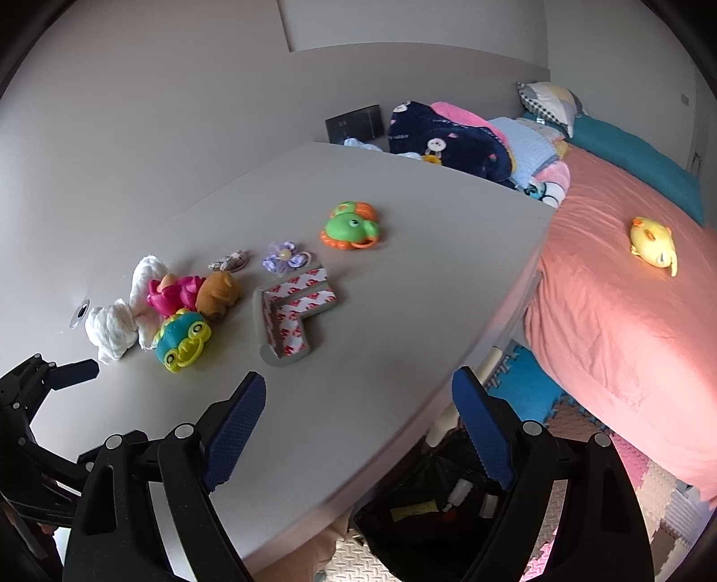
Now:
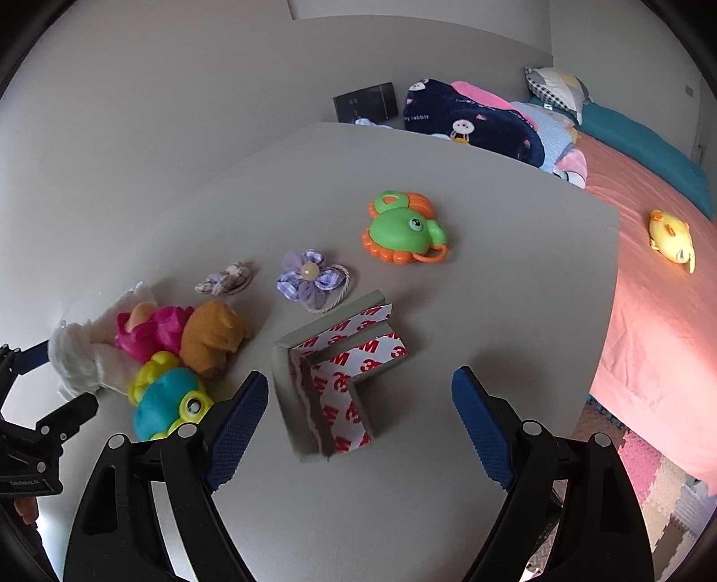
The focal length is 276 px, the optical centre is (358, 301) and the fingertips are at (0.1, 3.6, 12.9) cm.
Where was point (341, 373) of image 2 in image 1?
[294, 311]
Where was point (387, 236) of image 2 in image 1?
[334, 230]
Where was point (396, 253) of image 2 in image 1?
[340, 242]
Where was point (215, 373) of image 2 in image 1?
[217, 317]
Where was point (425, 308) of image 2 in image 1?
[356, 279]
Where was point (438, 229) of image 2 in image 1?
[371, 226]
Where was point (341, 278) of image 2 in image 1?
[305, 259]
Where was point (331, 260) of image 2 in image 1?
[301, 249]
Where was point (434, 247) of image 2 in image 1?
[369, 239]
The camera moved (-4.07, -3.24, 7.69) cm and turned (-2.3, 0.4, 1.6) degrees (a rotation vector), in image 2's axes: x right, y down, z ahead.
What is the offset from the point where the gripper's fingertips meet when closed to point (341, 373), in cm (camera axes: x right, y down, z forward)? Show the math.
Match in image 1: (294, 311)
Lens distortion: small
Without the rotation = (294, 311) rotated by (2.3, -0.4, -1.6) degrees = (292, 302)
Disparity in y = 302 − 373 = -71 px
Pixels from centre = 302 − 301 = 1 px
Depth = (focal length × move down − pixels from centre × move ahead) / disparity = (276 × (-3.24) − 1 × 7.69) / (-71) = (-894.24 − 7.69) / (-71) = -901.93 / (-71) = 12.7 cm
Right of the camera = (x − centre x) × depth / focal length = (341 − 358) × 12.7 / 276 = -0.8 cm
Down from the camera = (y − centre y) × depth / focal length = (373 − 301) × 12.7 / 276 = 3.3 cm
From the fingertips = (right, down, depth) − fingertips = (-0.8, 3.3, 12.7) − (0.1, 3.6, 12.9) = (-0.9, -0.3, -0.2) cm
Between the fingers? yes
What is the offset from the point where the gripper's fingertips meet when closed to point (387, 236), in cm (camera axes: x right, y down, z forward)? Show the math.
Match in image 1: (334, 230)
Lens distortion: small
Without the rotation = (334, 230) rotated by (2.3, -0.4, -1.6) degrees = (330, 219)
Disparity in x = 330 − 387 = -57 px
Pixels from centre = 330 − 358 = -28 px
Depth = (focal length × move right − pixels from centre × move ahead) / disparity = (276 × (-4.07) − (-28) × 7.69) / (-57) = (-1123.32 − (-215.32)) / (-57) = -908 / (-57) = 15.9 cm
Right of the camera ≈ 1.7 cm
Down from the camera ≈ -3.9 cm
From the fingertips = (right, down, depth) − fingertips = (1.7, -3.9, 15.9) − (0.1, 3.6, 12.9) = (1.6, -7.5, 3.0) cm
Between the fingers? no
